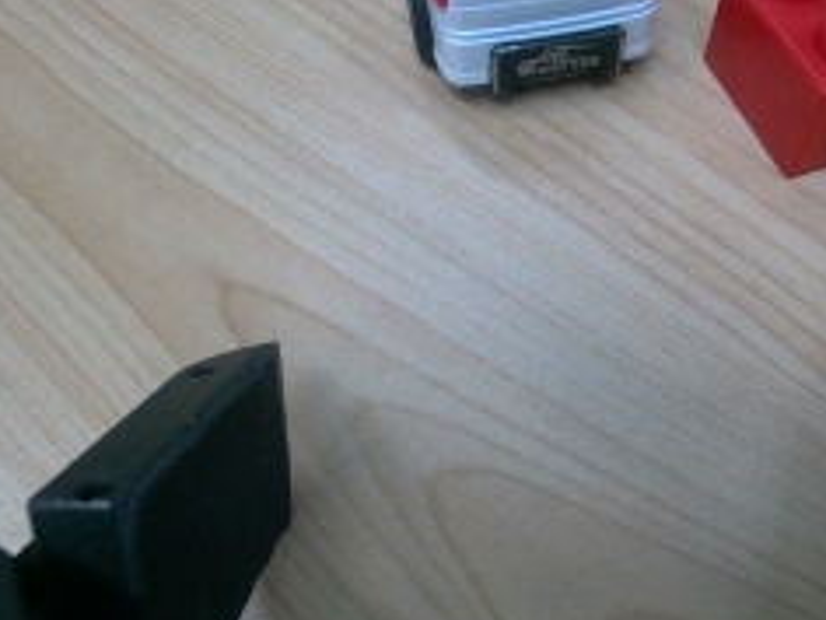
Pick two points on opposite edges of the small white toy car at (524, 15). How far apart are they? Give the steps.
Physical size ≈ 4.1 cm
Edge pixels: (411, 15), (652, 15)
Size in pixels = 652 - 411 = 241 px
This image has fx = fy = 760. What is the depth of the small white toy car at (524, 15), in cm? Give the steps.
Depth = focal length * physical size / size in pixels = 760 * 4.1 / 241 = 12.9 cm
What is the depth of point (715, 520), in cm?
10.1
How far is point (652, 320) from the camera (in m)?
0.12
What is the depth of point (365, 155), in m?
0.13
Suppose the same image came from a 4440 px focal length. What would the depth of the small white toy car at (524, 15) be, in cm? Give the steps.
Depth = focal length * physical size / size in pixels = 4440 * 4.1 / 241 = 75.5 cm
